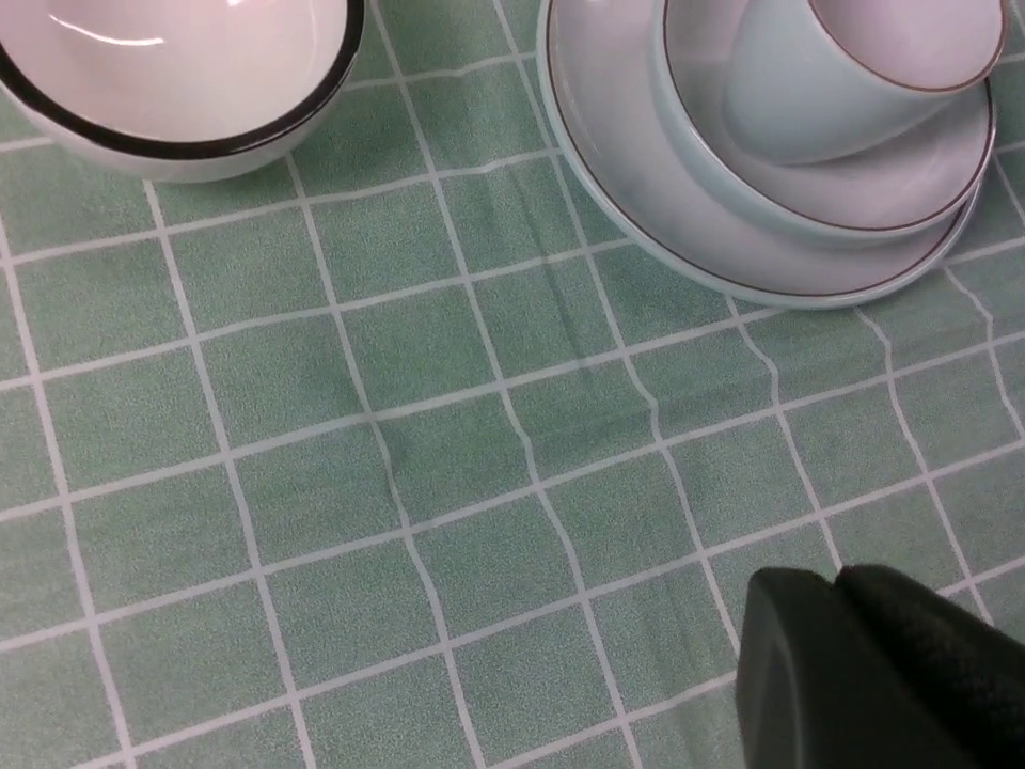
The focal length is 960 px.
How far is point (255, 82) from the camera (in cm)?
30.2
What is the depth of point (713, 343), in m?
0.351
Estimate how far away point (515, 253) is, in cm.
34.3
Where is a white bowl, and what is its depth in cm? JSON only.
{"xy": [159, 74], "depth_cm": 30.1}
